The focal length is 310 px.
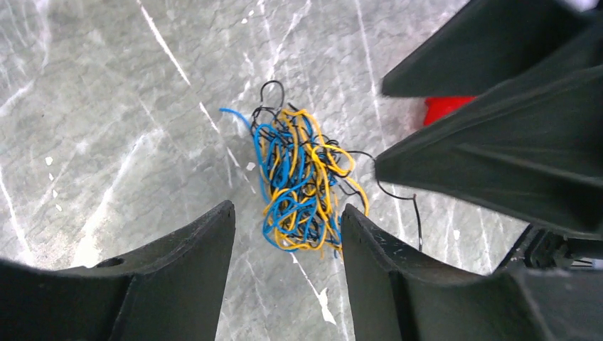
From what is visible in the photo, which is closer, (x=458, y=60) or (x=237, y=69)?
(x=458, y=60)

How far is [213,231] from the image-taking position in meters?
0.11

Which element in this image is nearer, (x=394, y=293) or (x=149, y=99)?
(x=394, y=293)

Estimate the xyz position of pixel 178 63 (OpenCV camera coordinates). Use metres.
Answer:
(-0.090, -0.081, 0.227)

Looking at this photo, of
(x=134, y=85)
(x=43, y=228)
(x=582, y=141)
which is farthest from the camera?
(x=134, y=85)

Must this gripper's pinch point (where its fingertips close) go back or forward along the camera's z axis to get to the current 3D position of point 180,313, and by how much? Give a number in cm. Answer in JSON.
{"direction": "back", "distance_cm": 6.7}

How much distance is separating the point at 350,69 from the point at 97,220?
9.59 inches

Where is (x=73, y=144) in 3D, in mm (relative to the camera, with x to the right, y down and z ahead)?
(-144, -18, 192)

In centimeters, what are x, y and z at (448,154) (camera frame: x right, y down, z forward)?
(5.6, -0.7, 11.5)

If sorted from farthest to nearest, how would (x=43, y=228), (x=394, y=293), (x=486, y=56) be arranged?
1. (x=43, y=228)
2. (x=486, y=56)
3. (x=394, y=293)

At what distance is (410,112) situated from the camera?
1.076 ft

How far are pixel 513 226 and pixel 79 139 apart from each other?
1.527 feet

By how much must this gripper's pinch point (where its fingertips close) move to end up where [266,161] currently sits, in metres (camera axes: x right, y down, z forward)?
(-0.021, -0.026, 0.089)

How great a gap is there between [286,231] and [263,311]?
0.214 feet

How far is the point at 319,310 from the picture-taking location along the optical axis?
0.26 m

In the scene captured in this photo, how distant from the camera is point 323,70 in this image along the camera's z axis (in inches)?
11.17

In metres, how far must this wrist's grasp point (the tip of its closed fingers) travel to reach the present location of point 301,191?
0.08

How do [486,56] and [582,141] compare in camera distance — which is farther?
[486,56]

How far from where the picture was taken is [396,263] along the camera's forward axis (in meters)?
0.08

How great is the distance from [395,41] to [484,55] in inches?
7.31

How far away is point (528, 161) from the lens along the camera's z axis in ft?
0.34

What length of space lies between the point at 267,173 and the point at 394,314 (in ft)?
0.60

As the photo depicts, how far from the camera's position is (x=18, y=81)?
0.602ft

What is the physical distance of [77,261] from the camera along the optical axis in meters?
0.19

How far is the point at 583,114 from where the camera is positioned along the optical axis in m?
0.09

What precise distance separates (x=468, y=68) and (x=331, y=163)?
0.393ft

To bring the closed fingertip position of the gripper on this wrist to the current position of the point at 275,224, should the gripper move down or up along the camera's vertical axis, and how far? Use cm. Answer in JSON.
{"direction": "down", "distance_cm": 2.2}
